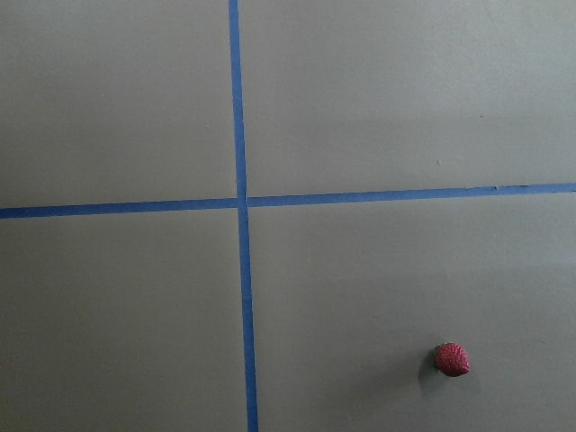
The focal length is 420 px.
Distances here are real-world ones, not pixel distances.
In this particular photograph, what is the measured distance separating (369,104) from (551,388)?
342 millimetres

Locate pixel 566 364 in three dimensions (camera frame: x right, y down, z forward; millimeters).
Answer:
(283, 148, 424)

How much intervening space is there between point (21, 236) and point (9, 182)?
0.176ft

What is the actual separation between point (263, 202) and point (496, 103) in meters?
0.273

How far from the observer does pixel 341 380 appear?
40.4 cm

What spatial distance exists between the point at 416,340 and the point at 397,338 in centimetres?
1.9

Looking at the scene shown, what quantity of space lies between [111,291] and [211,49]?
261 mm

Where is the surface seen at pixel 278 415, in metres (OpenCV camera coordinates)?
(-0.009, 0.186, 0.396)

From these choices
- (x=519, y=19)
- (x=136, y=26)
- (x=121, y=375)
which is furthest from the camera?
(x=519, y=19)

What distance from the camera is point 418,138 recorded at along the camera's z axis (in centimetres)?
43.8

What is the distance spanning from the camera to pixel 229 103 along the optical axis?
42.5 cm

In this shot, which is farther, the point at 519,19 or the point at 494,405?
the point at 519,19

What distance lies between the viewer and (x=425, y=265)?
0.424m

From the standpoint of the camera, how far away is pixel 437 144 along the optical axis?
0.439 metres

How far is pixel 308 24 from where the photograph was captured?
0.441 m

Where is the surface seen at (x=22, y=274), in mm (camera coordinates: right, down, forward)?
(-250, 52, 392)

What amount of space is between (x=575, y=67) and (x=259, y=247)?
0.402 m

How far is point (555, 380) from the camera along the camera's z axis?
421 mm

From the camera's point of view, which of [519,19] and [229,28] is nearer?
[229,28]

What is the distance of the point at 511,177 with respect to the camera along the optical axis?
442mm

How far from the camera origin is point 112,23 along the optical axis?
0.424 metres

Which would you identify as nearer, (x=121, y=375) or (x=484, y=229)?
(x=121, y=375)

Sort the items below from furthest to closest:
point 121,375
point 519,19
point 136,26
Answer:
point 519,19, point 136,26, point 121,375
